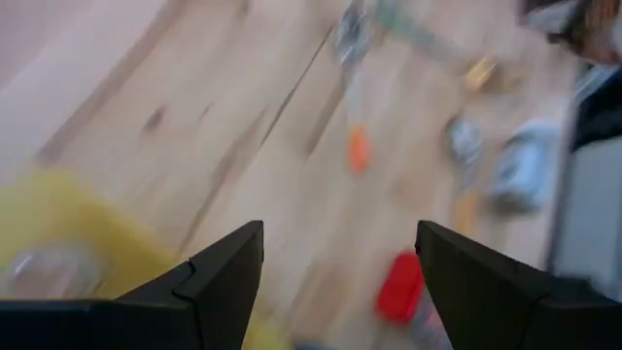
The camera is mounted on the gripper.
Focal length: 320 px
Which one is farther, camera-wise: point <248, 193> or point <524, 111>?

Comparing point <524, 111> and point <248, 193>, the more distant object is point <524, 111>.

Which one is farther, camera-wise: point <48, 66> or point <554, 122>?

Comparing point <554, 122> and point <48, 66>, the more distant object is point <554, 122>.

Which one is farther, camera-wise: point <142, 172> or point <363, 157>?

Comparing point <363, 157> and point <142, 172>, the more distant object is point <363, 157>.

